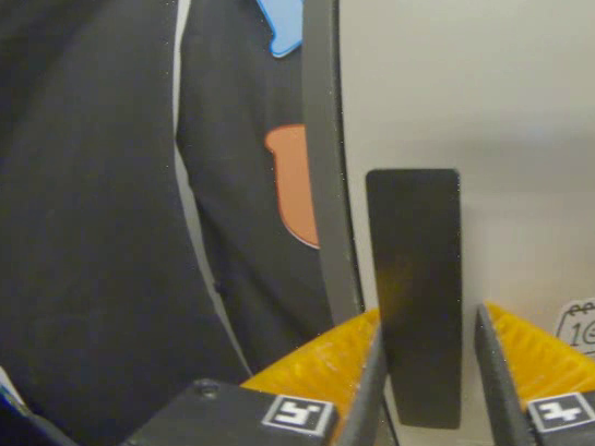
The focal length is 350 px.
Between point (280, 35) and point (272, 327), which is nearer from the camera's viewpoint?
point (280, 35)

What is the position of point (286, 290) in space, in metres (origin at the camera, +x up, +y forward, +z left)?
(-0.196, 0.887, 0.036)

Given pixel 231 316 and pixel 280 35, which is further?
pixel 231 316

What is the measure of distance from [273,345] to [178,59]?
0.964 meters

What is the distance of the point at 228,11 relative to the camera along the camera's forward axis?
0.789 meters

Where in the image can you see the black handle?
(416, 286)

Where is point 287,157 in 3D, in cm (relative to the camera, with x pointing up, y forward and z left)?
(16.4, 77.6, 2.5)

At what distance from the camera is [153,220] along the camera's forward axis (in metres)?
0.870

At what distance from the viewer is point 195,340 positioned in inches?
37.24

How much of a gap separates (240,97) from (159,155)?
0.913ft

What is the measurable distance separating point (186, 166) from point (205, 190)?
0.102 meters

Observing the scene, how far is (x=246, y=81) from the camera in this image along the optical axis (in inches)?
31.38

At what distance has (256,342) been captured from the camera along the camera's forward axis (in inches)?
40.46

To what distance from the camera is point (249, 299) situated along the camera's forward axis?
974 mm

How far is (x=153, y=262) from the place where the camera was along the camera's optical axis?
87.0 centimetres

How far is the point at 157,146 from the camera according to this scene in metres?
0.862

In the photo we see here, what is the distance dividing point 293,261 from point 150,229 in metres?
0.388
